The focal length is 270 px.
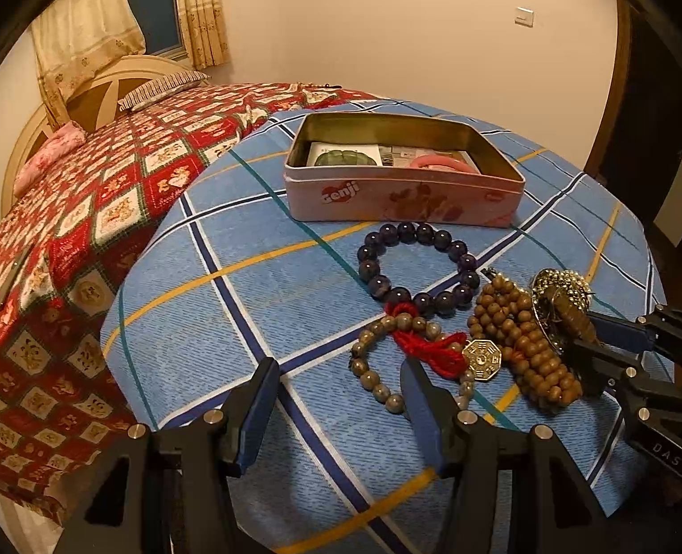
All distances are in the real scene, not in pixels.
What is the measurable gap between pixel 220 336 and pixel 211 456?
0.280 ft

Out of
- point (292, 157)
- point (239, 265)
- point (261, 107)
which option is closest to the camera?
point (239, 265)

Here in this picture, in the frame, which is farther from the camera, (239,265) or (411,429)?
(239,265)

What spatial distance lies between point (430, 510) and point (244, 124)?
0.516m

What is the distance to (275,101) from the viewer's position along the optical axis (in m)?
0.474

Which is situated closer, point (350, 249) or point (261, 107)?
point (350, 249)

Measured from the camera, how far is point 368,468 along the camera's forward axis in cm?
9.2

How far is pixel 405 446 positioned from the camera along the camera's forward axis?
9.9 cm

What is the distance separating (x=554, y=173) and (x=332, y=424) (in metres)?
0.417

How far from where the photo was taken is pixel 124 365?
12.3 centimetres

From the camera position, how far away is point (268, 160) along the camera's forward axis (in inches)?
10.87

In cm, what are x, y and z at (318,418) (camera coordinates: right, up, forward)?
(-1.0, -6.1, 10.8)

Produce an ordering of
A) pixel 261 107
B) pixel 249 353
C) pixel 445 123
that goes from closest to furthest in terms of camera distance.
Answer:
pixel 249 353, pixel 445 123, pixel 261 107

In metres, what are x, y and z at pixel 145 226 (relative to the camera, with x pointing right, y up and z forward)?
(-0.253, 0.070, 0.287)

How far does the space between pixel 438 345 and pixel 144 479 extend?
0.133m

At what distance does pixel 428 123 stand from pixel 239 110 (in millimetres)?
380

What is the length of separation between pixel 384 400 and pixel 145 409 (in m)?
0.129

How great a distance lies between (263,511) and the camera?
0.260 feet

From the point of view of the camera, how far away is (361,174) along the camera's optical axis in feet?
0.595

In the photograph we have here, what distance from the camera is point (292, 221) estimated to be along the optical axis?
20.9 centimetres

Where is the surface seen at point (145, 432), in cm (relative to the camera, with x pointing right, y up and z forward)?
(-6.0, -4.6, 5.8)

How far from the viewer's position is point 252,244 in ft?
0.608

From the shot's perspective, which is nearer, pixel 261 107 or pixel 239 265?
pixel 239 265
